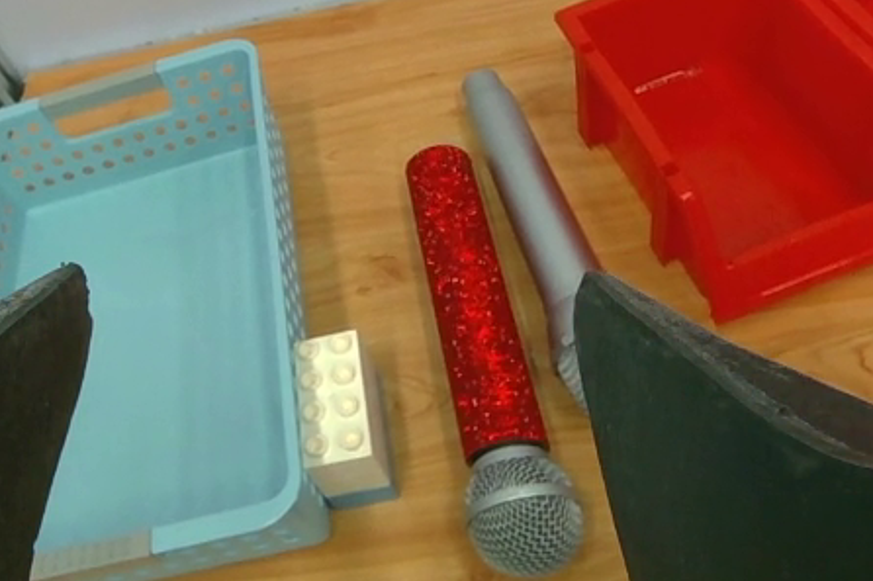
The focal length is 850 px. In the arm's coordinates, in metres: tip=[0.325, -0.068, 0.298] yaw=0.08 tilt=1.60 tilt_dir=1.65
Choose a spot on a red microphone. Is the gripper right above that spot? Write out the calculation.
Red microphone: at (523, 509)
Spot straight below the gripper: below the image
Offset right in the image ~ 0.015 m
Offset up in the image ~ 0.042 m
Image right, in the arm's axes = (cos(yaw), sin(yaw)) = (cos(0.08), sin(0.08)) = (0.997, 0.080)
Image up, in the arm's axes = (-sin(yaw), cos(yaw)) = (-0.080, 0.997)
Move = offset right * image right + offset up * image up = 0.015 * (0.997, 0.080) + 0.042 * (-0.080, 0.997) = (0.012, 0.043) m
Target = tip + move = (0.325, -0.068) + (0.012, 0.043) = (0.337, -0.025) m
Distance to move = sqrt(0.012**2 + 0.043**2) = 0.045 m
Lined up (within 0.02 m)? 0.045 >= 0.02, so no
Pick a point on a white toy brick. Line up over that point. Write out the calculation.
White toy brick: at (339, 388)
Spot straight below the gripper: below the image
Offset right in the image ~ -0.059 m
Offset up in the image ~ 0.100 m
Image right, in the arm's axes = (cos(yaw), sin(yaw)) = (cos(0.08), sin(0.08)) = (0.997, 0.080)
Image up, in the arm's axes = (-sin(yaw), cos(yaw)) = (-0.080, 0.997)
Move = offset right * image right + offset up * image up = -0.059 * (0.997, 0.080) + 0.100 * (-0.080, 0.997) = (-0.067, 0.095) m
Target = tip + move = (0.325, -0.068) + (-0.067, 0.095) = (0.258, 0.027) m
Distance to move = sqrt((-0.067)**2 + 0.095**2) = 0.116 m
Lined up to begin with (within 0.02 m)? 0.116 >= 0.02, so no
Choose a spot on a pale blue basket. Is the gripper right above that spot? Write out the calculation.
Pale blue basket: at (149, 200)
Spot straight below the gripper: below the image
Offset right in the image ~ -0.204 m
Offset up in the image ~ 0.281 m
Image right, in the arm's axes = (cos(yaw), sin(yaw)) = (cos(0.08), sin(0.08)) = (0.997, 0.080)
Image up, in the arm's axes = (-sin(yaw), cos(yaw)) = (-0.080, 0.997)
Move = offset right * image right + offset up * image up = -0.204 * (0.997, 0.080) + 0.281 * (-0.080, 0.997) = (-0.226, 0.264) m
Target = tip + move = (0.325, -0.068) + (-0.226, 0.264) = (0.099, 0.196) m
Distance to move = sqrt((-0.226)**2 + 0.264**2) = 0.348 m
Lined up (within 0.02 m)? 0.348 >= 0.02, so no
